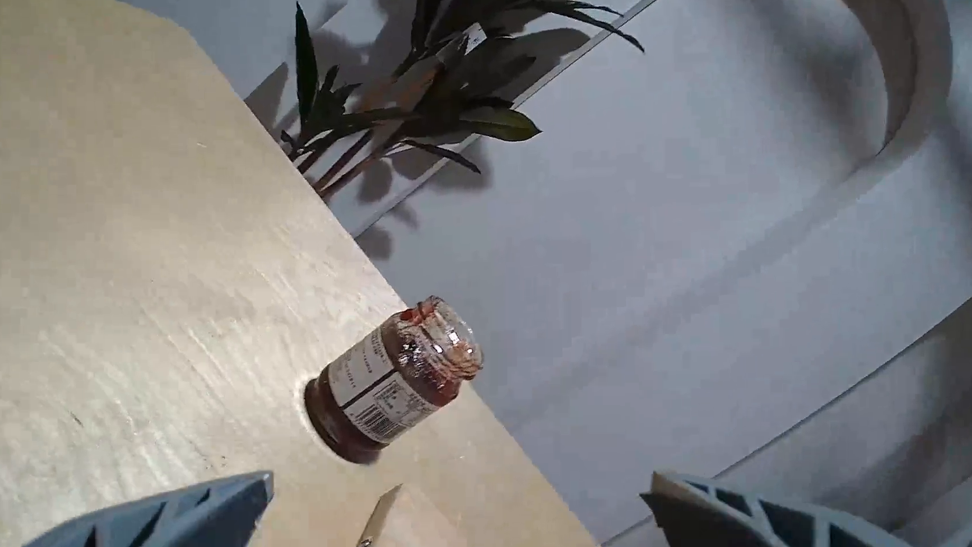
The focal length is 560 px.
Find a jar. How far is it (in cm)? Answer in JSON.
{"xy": [405, 370], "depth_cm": 29.1}
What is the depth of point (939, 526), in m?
1.823
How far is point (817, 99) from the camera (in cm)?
163.2
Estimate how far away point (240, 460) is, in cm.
24.7
